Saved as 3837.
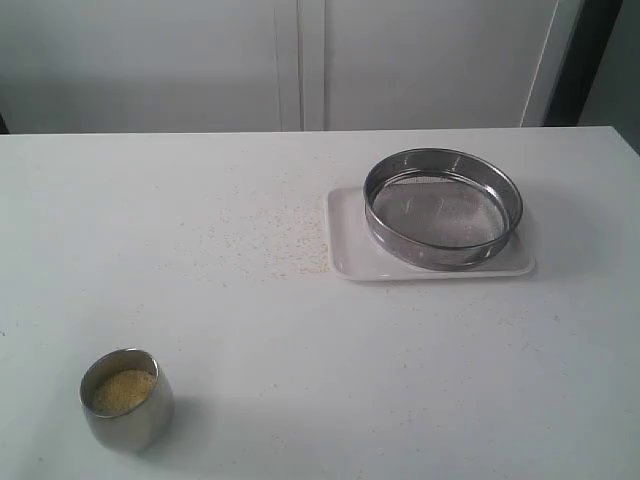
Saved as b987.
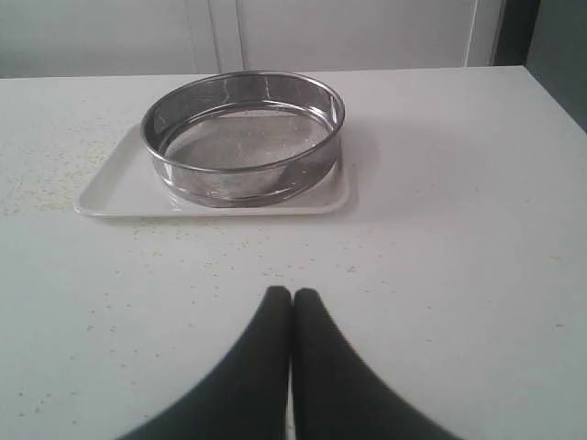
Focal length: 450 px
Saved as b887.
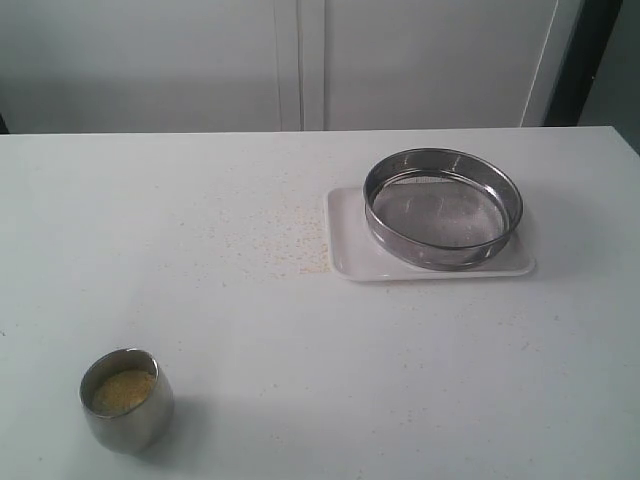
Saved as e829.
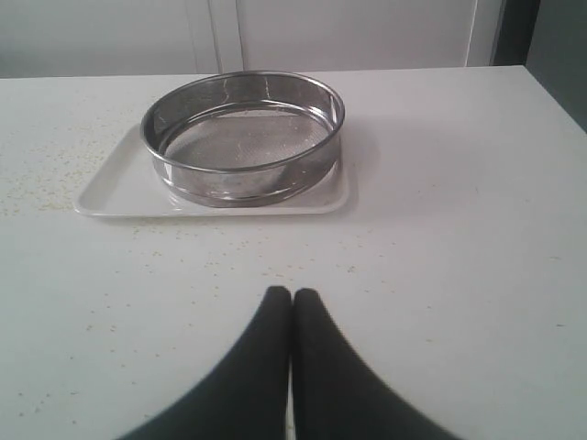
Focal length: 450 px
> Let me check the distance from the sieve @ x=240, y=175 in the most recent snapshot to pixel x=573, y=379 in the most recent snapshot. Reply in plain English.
The actual distance between the sieve @ x=240, y=175 in the most recent snapshot and pixel x=573, y=379 in the most recent snapshot is close to 26.8 cm.
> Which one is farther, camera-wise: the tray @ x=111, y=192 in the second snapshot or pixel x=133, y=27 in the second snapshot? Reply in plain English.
Seen from the camera, of the tray @ x=111, y=192 in the second snapshot and pixel x=133, y=27 in the second snapshot the further one is pixel x=133, y=27 in the second snapshot.
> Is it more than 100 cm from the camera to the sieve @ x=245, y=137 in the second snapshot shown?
no
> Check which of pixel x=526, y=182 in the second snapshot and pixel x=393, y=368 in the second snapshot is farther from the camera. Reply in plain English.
Looking at pixel x=526, y=182 in the second snapshot and pixel x=393, y=368 in the second snapshot, the one further back is pixel x=526, y=182 in the second snapshot.
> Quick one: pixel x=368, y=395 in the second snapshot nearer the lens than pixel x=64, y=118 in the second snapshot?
yes
